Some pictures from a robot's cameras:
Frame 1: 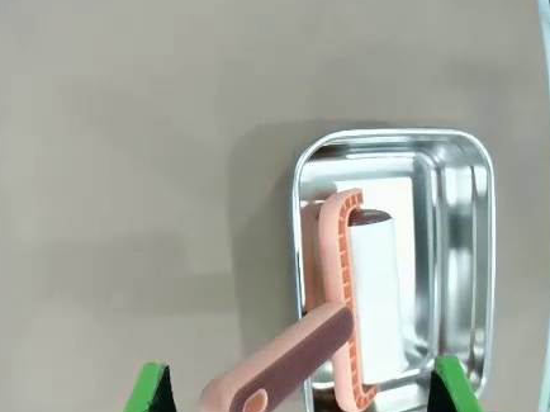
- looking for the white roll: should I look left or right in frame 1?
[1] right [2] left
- 1
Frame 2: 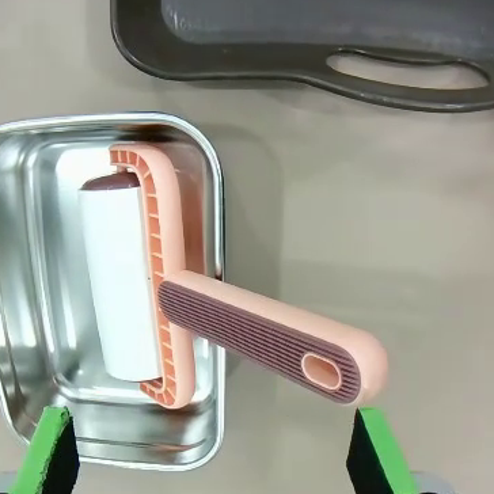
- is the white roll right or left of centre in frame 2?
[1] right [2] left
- 2
